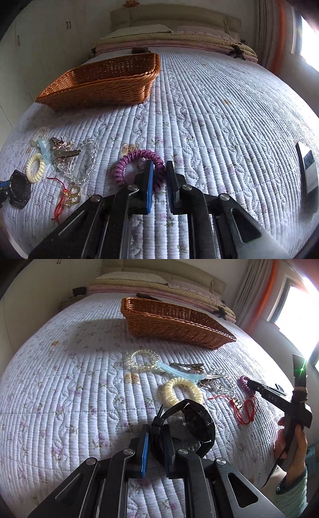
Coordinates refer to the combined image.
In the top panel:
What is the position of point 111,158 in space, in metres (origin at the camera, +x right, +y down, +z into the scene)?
(-0.059, 0.032, 0.140)

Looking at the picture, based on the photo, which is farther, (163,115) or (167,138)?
(163,115)

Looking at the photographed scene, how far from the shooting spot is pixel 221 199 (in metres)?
0.06

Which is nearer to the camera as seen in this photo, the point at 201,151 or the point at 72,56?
the point at 201,151

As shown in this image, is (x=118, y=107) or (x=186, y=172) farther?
(x=118, y=107)

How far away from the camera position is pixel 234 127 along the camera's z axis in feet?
0.56

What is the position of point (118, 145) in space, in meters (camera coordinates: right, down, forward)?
(-0.053, 0.017, 0.154)

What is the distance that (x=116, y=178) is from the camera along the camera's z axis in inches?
4.68

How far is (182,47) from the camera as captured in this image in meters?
0.92

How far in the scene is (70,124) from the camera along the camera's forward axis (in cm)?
19.0

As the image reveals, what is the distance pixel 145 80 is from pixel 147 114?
0.06 meters

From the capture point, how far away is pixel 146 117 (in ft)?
0.63

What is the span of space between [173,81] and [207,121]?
16.2 centimetres

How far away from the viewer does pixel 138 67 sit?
11.53 inches

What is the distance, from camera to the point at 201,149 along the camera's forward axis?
0.15m

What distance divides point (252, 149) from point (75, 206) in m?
0.24

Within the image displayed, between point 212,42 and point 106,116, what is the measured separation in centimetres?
124.1
